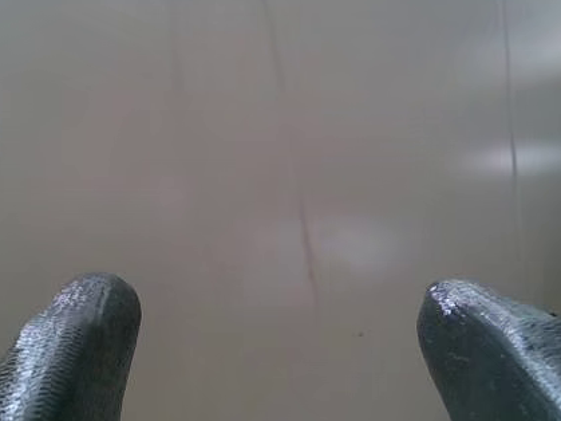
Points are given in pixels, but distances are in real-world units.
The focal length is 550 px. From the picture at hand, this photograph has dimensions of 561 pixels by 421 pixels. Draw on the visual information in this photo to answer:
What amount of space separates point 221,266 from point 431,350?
4.13 inches

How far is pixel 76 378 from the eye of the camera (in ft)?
0.218

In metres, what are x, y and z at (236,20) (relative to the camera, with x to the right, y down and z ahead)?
(-0.016, -0.065, 0.191)

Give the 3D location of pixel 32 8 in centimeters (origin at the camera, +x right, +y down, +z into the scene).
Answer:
(-6.5, -5.2, 14.0)

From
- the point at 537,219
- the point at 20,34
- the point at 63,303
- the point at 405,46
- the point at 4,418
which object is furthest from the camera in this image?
the point at 537,219

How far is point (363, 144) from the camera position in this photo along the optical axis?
0.810 ft

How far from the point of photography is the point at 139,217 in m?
0.166

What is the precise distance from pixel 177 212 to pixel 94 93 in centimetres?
4.5

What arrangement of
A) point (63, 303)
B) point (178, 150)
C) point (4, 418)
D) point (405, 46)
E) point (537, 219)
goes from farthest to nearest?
point (537, 219), point (405, 46), point (178, 150), point (63, 303), point (4, 418)

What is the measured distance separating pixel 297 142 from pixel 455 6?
14.5 centimetres

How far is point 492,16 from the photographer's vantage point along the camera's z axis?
1.085 feet

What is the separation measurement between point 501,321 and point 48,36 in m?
0.129

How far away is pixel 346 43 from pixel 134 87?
10.6 centimetres

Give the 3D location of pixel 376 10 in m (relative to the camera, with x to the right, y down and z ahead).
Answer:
(0.042, -0.088, 0.249)

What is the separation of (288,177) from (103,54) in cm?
8.5

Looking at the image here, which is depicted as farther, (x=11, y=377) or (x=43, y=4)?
(x=43, y=4)

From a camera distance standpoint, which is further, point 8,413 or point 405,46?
point 405,46

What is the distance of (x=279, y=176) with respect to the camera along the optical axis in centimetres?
21.0

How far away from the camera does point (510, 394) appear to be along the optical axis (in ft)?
0.236

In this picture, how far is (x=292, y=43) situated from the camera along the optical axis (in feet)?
0.695

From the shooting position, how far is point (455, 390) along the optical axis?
8.9 cm

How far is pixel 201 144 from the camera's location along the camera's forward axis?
183mm

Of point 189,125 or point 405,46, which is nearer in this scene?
point 189,125
